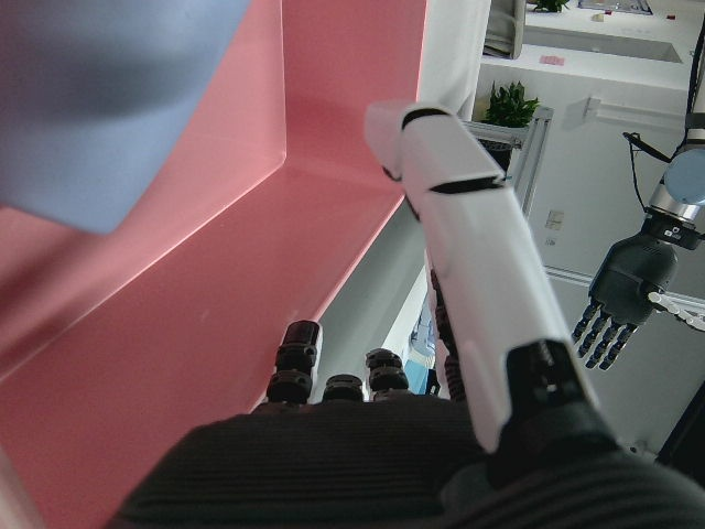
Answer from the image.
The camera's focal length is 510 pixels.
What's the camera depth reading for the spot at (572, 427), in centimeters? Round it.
Roughly 7cm.

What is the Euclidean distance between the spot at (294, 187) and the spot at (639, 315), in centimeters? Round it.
Roughly 49cm.

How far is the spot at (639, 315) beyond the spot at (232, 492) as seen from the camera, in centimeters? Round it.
Roughly 54cm.

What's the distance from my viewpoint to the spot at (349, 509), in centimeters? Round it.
Roughly 7cm.

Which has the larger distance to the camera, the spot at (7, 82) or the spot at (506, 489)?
The spot at (7, 82).

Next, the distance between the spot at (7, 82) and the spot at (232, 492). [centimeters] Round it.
Roughly 12cm.

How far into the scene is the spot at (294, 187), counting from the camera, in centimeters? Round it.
Roughly 33cm.

